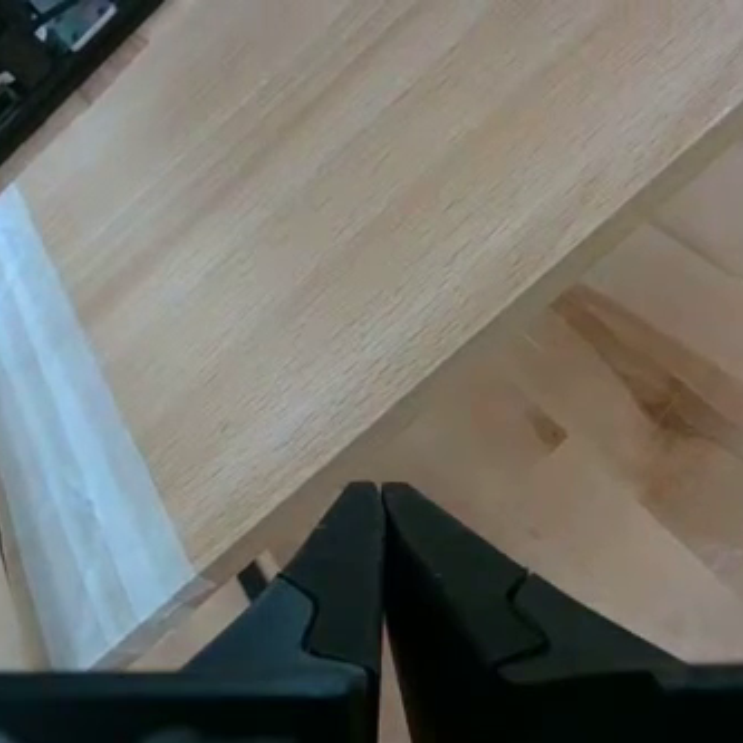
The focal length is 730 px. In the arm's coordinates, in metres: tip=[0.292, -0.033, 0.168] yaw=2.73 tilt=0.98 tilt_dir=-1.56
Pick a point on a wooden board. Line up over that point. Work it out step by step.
Wooden board: pixel (335, 188)
Where the gripper would land: (631, 679)
Error right in the image ≈ -0.028 m
Error up in the image ≈ 0.108 m
Image right, in the arm's axes = (cos(yaw), sin(yaw)) = (cos(2.73), sin(2.73)) = (-0.916, 0.400)
Image up, in the arm's axes = (-sin(yaw), cos(yaw)) = (-0.400, -0.916)
Move = error right × image right + error up × image up = -0.028 × (-0.916, 0.400) + 0.108 × (-0.400, -0.916) = (-0.018, -0.110) m
Goal = tip + move = (0.292, -0.033) + (-0.018, -0.110) = (0.274, -0.143) m
Length of the move = √((-0.018)² + (-0.110)²) = 0.111 m
Lined up to begin with (within 0.02 m)? 0.111 ≥ 0.02, so no
